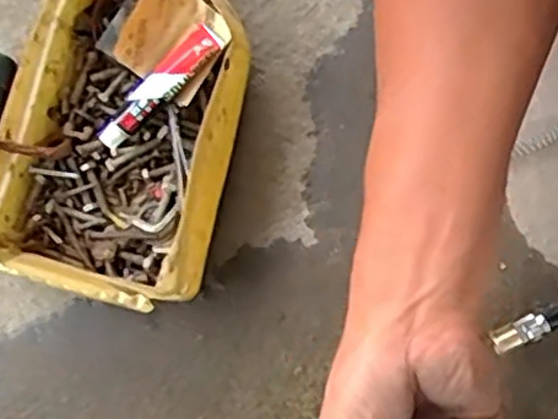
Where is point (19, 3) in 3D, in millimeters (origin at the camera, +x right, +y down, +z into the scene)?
(-175, -141, 530)

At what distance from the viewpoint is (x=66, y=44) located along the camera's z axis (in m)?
0.509

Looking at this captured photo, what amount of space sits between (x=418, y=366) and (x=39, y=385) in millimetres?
259

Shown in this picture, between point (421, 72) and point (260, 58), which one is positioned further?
point (260, 58)

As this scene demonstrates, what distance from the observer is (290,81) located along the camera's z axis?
0.516 metres

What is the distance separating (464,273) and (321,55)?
0.726ft

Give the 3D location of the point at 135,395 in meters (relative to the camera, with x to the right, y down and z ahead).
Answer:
(-0.088, 0.116, 0.494)

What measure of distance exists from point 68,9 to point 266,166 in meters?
0.163

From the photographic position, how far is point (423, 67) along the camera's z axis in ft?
1.116

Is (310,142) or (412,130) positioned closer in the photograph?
(412,130)

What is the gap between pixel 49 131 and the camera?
0.516m

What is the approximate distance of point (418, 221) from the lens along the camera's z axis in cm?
34.9

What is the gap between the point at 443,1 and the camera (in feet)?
1.094

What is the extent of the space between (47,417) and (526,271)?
12.41 inches

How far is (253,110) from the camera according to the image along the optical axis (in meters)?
0.517

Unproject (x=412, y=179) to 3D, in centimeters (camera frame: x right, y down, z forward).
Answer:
(6.2, -1.4, 34.7)

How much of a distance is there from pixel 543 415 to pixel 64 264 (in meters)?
0.311

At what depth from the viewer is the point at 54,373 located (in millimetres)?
498

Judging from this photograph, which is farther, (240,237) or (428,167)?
(240,237)

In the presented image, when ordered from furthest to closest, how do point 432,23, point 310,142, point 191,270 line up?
point 310,142 > point 191,270 > point 432,23

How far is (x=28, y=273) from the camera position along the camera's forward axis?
45.8 cm

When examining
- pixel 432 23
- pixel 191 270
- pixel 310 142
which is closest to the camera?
pixel 432 23
